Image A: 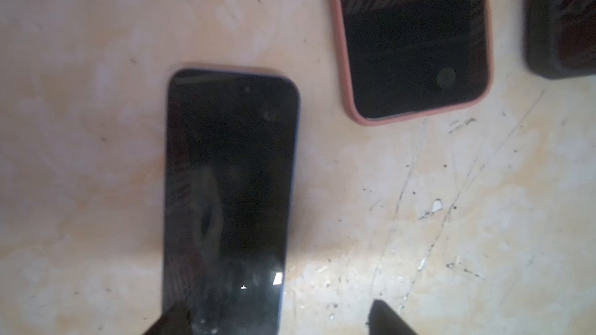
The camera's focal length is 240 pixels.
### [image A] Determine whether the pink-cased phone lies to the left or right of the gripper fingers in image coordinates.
right

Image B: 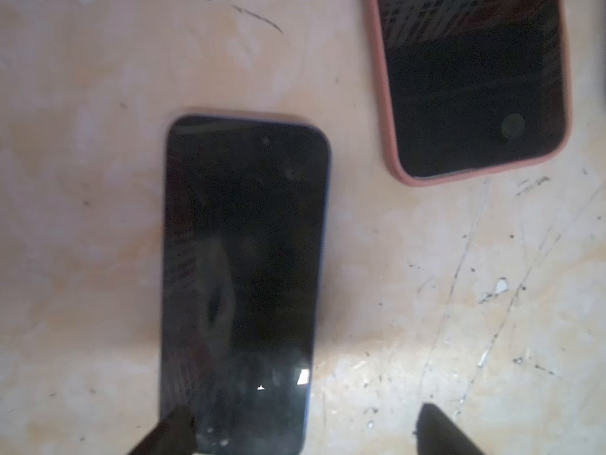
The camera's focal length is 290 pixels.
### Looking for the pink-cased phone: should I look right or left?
right

